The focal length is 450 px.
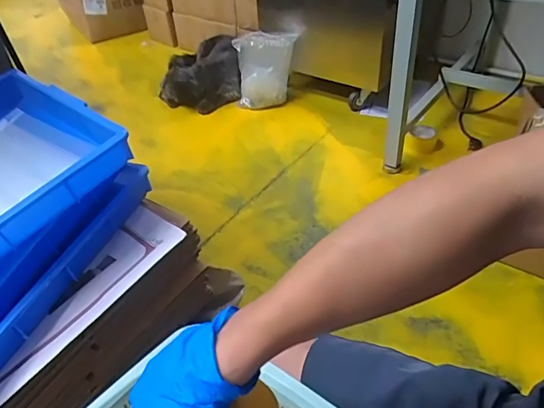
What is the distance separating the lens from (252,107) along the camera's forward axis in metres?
1.56

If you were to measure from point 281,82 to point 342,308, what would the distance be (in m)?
1.30

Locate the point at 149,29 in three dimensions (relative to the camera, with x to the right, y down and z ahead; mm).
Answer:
(-562, -800, 2082)

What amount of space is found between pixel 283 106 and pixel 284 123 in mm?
70

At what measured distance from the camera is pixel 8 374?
0.47 metres

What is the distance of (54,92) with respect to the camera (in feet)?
1.95

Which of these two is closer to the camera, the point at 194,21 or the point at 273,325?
the point at 273,325

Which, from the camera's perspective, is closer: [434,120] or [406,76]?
[406,76]

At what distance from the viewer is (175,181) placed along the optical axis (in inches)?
50.75

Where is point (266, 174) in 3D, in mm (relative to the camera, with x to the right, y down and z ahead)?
(-15, -82, 1279)

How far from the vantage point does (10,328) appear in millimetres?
475

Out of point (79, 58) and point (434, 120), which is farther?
point (79, 58)

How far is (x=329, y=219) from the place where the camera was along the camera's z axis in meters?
1.11

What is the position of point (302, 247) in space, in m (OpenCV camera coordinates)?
(0.070, 0.102, 1.060)

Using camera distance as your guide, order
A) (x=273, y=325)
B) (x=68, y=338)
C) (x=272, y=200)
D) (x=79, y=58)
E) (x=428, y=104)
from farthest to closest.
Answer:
(x=79, y=58) → (x=428, y=104) → (x=272, y=200) → (x=68, y=338) → (x=273, y=325)

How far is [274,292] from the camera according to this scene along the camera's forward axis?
0.29 meters

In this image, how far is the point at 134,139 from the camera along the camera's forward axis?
1.50 meters

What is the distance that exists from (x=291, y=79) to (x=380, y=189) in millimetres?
642

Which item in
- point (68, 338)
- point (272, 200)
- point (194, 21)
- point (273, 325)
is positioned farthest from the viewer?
point (194, 21)

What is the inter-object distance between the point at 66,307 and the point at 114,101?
1.35m

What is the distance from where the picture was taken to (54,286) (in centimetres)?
52.0

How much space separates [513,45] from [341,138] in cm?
58.3

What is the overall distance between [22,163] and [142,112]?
108.0 cm
